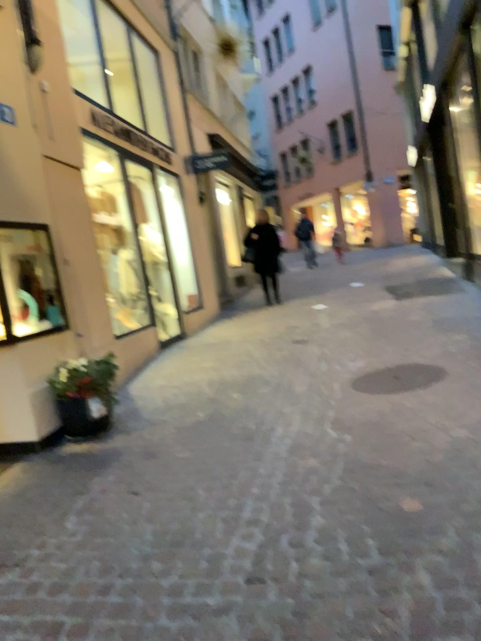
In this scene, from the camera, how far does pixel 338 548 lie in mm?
2176

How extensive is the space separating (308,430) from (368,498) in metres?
1.02

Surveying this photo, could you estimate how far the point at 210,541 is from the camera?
7.93 ft

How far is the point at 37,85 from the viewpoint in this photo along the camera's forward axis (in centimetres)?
447

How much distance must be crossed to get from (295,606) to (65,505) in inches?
62.9

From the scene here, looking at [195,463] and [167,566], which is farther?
[195,463]

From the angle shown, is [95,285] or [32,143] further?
[95,285]

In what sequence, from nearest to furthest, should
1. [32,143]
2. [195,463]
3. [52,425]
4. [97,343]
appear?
[195,463]
[52,425]
[32,143]
[97,343]

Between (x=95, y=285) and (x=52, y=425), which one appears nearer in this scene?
(x=52, y=425)

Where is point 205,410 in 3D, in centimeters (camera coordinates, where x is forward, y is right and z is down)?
(428, -27, 77)

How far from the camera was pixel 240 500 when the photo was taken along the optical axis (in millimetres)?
2734

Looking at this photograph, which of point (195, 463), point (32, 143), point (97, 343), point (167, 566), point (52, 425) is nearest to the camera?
point (167, 566)

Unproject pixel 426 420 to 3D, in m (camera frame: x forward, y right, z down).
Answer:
(3.23, 1.12, 0.64)

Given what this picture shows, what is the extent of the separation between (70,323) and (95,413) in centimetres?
97

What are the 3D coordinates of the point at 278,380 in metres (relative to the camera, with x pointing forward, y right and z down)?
(4.78, 0.35, 0.60)

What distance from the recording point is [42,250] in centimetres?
445

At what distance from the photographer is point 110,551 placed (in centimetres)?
247

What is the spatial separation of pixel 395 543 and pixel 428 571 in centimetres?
21

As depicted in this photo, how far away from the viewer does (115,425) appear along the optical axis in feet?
13.8

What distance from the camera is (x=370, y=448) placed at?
3025 millimetres

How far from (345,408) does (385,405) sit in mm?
282

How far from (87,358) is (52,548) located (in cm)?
197

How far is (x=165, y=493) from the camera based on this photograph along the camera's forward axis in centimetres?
295
